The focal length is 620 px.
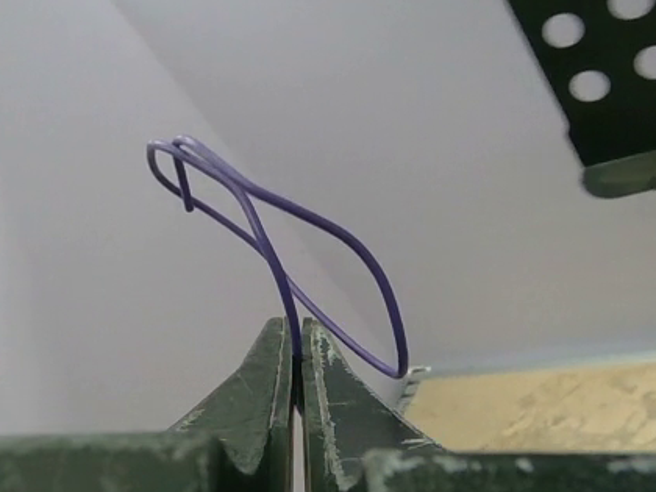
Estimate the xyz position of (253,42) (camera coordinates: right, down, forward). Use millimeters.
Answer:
(-102, -278, 843)

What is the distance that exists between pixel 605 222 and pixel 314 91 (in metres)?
0.416

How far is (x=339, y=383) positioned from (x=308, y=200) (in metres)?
0.901

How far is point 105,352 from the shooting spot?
0.775 metres

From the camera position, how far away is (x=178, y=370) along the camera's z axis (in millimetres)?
842

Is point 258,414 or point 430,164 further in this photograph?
point 430,164

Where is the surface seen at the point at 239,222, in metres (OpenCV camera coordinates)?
(-0.140, -0.037, 0.971)

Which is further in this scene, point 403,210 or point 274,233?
point 274,233

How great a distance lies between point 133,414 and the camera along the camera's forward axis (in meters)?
0.781

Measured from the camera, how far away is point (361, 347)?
3.498 ft

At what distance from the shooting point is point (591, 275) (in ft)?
2.761

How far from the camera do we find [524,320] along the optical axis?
0.951 m

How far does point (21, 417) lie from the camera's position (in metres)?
0.686

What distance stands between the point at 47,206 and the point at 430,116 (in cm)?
50.0

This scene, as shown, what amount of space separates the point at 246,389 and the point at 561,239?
801 millimetres

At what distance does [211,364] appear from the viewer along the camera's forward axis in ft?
2.887

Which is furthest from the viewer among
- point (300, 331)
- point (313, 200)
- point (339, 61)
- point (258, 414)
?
point (313, 200)
